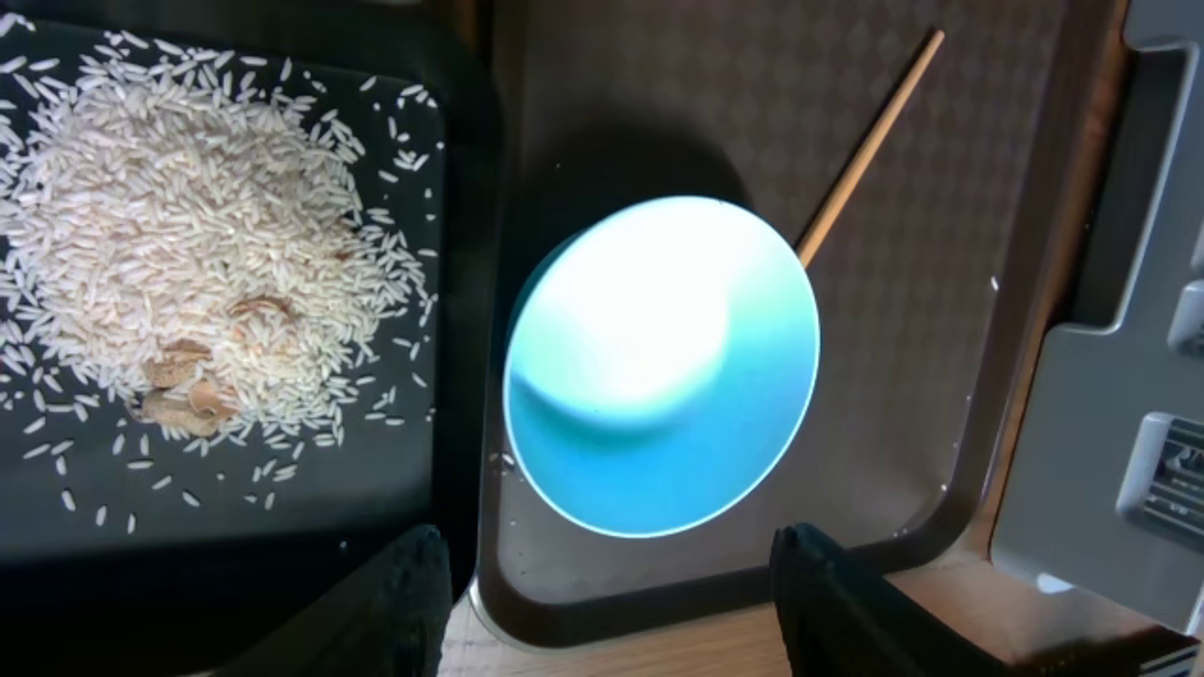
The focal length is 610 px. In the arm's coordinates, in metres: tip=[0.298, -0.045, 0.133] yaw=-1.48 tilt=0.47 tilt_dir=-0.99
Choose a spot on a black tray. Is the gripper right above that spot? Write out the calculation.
Black tray: at (153, 610)
Spot straight below the gripper: (448, 349)
Error right in the picture ≈ -0.099 m
Error up in the picture ≈ -0.079 m
Picture right, in the arm's axes = (cos(yaw), sin(yaw)) = (cos(-1.48), sin(-1.48)) = (0.091, -0.996)
Picture up, in the arm's axes = (-sin(yaw), cos(yaw)) = (0.996, 0.091)
Move = error right × picture right + error up × picture up = -0.099 × (0.091, -0.996) + (-0.079) × (0.996, 0.091) = (-0.088, 0.091) m
Goal = tip + move = (0.298, -0.045) + (-0.088, 0.091) = (0.210, 0.046) m
Length of the move = √((-0.088)² + 0.091²) = 0.127 m
Lined up (within 0.02 m)? 0.127 ≥ 0.02, so no
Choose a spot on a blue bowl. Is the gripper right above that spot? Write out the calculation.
Blue bowl: at (663, 354)
Spot straight below the gripper: (448, 349)
Error right in the picture ≈ 0.086 m
Error up in the picture ≈ -0.011 m
Picture right, in the arm's axes = (cos(yaw), sin(yaw)) = (cos(-1.48), sin(-1.48)) = (0.091, -0.996)
Picture up, in the arm's axes = (-sin(yaw), cos(yaw)) = (0.996, 0.091)
Move = error right × picture right + error up × picture up = 0.086 × (0.091, -0.996) + (-0.011) × (0.996, 0.091) = (-0.003, -0.087) m
Goal = tip + move = (0.298, -0.045) + (-0.003, -0.087) = (0.295, -0.132) m
Length of the move = √((-0.003)² + (-0.087)²) = 0.087 m
Lined up (within 0.02 m)? 0.087 ≥ 0.02, so no
